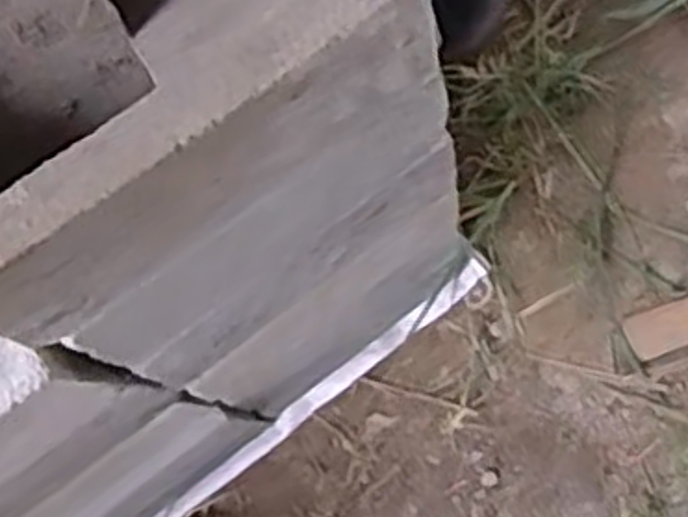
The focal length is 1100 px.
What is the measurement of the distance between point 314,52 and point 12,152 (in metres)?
0.125

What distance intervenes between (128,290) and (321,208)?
4.34 inches

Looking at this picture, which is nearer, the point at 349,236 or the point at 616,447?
the point at 349,236

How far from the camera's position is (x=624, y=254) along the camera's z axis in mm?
936

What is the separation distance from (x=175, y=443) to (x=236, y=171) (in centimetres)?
38.8

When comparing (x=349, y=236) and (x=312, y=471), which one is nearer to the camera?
(x=349, y=236)

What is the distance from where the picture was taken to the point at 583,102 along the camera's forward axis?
941mm

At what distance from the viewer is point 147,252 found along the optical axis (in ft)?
1.449

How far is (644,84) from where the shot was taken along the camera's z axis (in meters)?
0.952

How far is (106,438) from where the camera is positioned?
643 millimetres

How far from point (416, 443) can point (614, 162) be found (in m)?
0.296

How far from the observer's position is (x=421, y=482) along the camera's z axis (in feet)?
3.101

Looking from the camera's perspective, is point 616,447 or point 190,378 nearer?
point 190,378

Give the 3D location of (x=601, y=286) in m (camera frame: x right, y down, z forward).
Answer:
(0.219, 0.024, 0.923)

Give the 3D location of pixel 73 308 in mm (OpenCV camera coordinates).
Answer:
(-103, 18, 445)

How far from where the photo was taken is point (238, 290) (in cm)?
56.4

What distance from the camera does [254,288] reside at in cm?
57.9

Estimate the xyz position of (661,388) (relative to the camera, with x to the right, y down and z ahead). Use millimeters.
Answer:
(264, 109, 906)

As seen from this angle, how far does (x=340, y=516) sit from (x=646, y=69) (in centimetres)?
47.1

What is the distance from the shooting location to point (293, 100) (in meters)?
0.403

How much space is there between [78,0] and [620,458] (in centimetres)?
65.3
